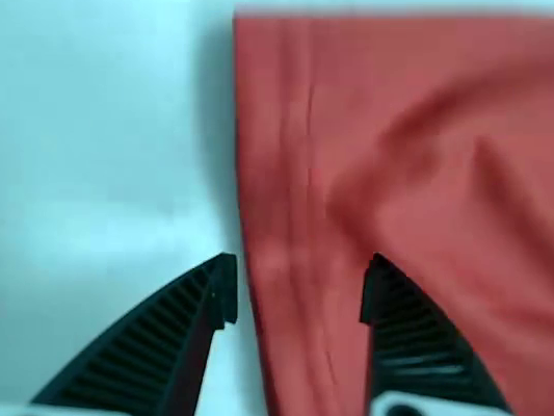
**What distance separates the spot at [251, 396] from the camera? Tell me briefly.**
The depth is 0.175m.

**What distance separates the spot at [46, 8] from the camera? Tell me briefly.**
The camera is 0.123m from the spot at [46, 8].

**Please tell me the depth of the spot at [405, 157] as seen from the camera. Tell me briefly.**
Roughly 0.143m from the viewpoint.

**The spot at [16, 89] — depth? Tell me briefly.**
0.129m or so.

